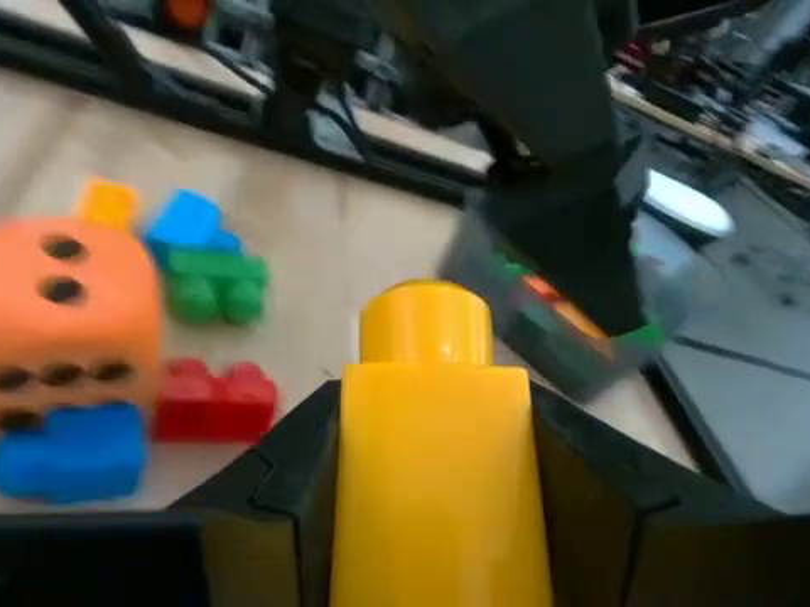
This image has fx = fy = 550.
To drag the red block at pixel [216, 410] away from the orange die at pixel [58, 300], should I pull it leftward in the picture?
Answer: No.
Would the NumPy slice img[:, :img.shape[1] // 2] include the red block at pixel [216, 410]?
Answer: Yes.
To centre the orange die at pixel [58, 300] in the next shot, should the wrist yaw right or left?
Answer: Left.
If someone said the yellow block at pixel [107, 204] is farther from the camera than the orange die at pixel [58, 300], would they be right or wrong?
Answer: Right.
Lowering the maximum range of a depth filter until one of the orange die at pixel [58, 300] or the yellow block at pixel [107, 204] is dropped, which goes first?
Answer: The yellow block.
